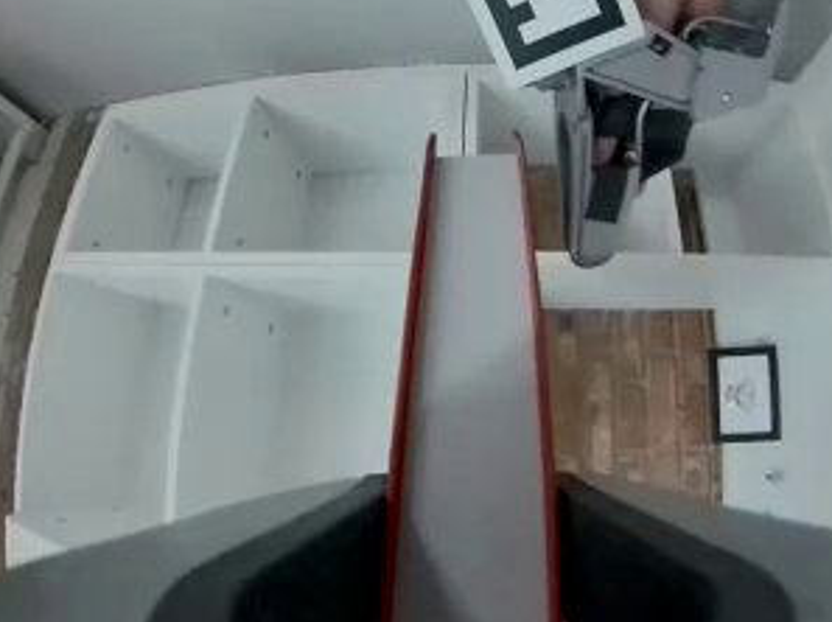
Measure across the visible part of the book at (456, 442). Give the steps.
Physical span ≈ 3.8 cm
Edges: (394, 441), (553, 446)
Span in pixels = √((553 - 394)² + (446 - 441)²) = 159 px
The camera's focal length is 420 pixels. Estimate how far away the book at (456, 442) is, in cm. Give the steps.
Depth = focal length · physical span / span in pixels = 420 · 3.8 / 159 = 10.0 cm
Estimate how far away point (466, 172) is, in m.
0.13
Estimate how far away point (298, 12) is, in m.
0.82
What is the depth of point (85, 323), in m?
0.57
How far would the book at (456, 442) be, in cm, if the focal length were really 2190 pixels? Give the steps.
Depth = focal length · physical span / span in pixels = 2190 · 3.8 / 159 = 52.3 cm
